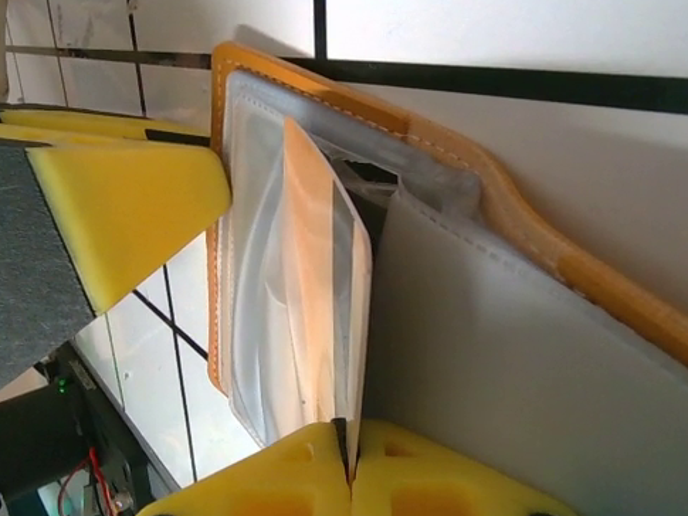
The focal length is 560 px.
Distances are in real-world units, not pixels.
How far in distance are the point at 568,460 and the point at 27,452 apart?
369 millimetres

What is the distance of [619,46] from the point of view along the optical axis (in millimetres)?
65

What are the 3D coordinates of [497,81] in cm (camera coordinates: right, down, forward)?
(2.2, -2.5, 7.9)

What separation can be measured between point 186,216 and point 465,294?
0.243ft

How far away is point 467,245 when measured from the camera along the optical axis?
7.2 cm

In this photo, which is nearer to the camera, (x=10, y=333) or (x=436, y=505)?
(x=436, y=505)

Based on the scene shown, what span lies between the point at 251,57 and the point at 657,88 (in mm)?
84

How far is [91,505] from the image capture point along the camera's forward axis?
15.65 inches

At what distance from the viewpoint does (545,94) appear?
0.074 metres

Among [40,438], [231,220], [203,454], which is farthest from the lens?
[40,438]

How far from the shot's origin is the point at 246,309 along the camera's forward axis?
5.18 inches

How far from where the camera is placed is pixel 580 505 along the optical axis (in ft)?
0.210

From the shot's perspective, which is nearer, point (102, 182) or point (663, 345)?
point (663, 345)

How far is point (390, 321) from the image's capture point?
0.085 meters

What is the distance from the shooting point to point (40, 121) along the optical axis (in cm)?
14.2

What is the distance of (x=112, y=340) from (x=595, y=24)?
0.298 metres

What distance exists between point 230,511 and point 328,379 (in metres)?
0.032

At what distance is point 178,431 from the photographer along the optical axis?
0.252 metres

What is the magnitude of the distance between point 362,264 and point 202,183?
0.063m

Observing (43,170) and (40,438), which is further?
(40,438)

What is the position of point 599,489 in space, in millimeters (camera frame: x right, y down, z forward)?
(28, 26, 62)

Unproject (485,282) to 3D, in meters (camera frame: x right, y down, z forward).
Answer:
(0.018, 0.003, 0.071)

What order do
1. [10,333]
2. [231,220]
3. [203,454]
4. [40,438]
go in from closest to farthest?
[10,333] < [231,220] < [203,454] < [40,438]
